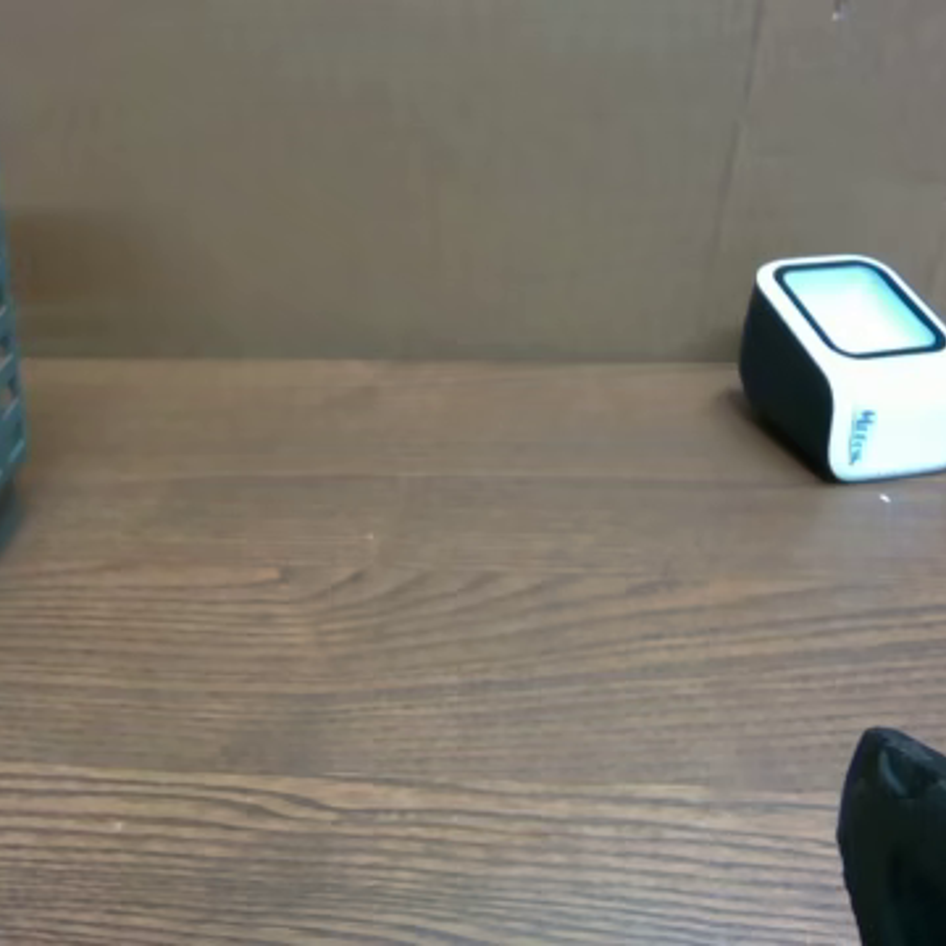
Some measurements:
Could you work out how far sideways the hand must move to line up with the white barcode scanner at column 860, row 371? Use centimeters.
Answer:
right by 25.2
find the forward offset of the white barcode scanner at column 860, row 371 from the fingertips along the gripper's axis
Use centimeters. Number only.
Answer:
34.9
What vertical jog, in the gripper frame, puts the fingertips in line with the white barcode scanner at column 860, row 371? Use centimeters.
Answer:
down by 7.3
